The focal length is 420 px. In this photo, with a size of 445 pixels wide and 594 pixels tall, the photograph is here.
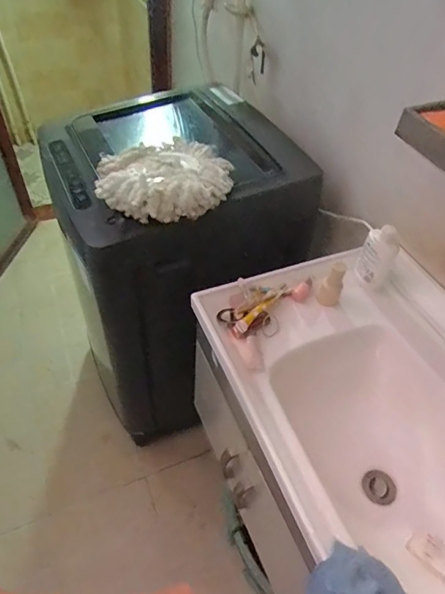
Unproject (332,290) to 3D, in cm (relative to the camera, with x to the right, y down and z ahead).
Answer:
(20.4, -1.2, 78.8)

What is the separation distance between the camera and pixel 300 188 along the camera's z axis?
936mm

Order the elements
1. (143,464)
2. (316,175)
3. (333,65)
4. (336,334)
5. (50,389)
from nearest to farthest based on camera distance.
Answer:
(336,334)
(316,175)
(333,65)
(143,464)
(50,389)

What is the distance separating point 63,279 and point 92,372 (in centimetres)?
45.4

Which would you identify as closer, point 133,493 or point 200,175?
point 200,175

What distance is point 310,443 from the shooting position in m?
0.780

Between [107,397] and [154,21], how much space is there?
195.5cm

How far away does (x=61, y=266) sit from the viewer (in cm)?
178.8

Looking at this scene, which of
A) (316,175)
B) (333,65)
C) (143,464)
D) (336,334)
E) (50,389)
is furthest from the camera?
(50,389)

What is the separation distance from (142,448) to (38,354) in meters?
0.543

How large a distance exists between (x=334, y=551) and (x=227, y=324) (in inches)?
14.92

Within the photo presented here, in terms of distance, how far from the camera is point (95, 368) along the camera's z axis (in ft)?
5.095

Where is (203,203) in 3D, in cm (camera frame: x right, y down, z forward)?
(-3.6, -18.2, 82.8)

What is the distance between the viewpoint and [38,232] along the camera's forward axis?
196.9cm

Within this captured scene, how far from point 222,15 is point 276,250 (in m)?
0.785

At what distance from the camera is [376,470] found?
74.6 centimetres

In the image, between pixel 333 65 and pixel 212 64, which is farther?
pixel 212 64

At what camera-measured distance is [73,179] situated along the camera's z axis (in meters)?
1.432

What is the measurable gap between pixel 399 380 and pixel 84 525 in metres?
1.034

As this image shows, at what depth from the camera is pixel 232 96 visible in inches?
50.49

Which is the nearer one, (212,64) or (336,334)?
(336,334)

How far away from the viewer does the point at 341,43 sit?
1114 millimetres

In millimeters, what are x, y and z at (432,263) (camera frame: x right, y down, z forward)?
(419, -67, 848)
